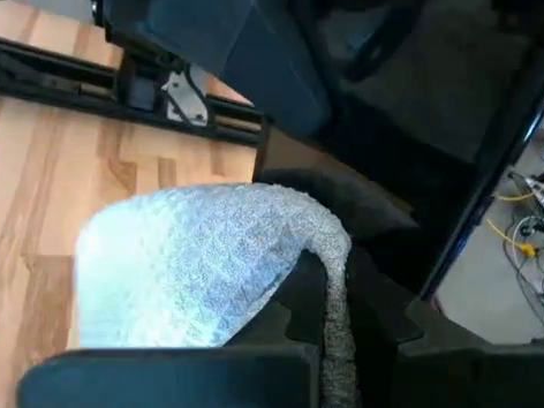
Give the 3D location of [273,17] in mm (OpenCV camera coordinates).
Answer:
(1, -43, 87)

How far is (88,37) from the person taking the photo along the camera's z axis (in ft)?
1.73

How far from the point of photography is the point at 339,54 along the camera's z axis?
0.295ft

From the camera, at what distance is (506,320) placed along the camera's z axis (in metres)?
2.07

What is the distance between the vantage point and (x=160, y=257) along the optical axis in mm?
112

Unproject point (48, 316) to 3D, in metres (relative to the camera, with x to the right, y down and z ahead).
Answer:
(-0.180, 0.091, 0.312)

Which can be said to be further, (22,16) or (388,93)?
(22,16)

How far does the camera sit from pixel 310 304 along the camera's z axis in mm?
70

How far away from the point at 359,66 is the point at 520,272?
289.2cm

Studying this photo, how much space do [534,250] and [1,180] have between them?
9.825 ft

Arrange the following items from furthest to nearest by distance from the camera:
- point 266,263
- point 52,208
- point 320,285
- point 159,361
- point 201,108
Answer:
1. point 201,108
2. point 52,208
3. point 266,263
4. point 320,285
5. point 159,361

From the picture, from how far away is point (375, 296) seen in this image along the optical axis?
74 millimetres

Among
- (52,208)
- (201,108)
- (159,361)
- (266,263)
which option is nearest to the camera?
(159,361)

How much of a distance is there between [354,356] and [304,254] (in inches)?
1.16

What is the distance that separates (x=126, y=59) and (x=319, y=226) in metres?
0.41

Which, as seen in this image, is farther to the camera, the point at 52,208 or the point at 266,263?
the point at 52,208

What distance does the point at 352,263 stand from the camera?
9.2 cm

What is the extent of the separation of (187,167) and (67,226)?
0.516 feet

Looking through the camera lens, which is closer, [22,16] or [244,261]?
[244,261]

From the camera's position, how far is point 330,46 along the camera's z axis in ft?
0.29

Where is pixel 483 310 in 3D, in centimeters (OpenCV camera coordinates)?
(119.7, 60.3, 204.0)

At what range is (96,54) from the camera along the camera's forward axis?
0.51 m

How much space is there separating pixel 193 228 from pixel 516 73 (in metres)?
0.09
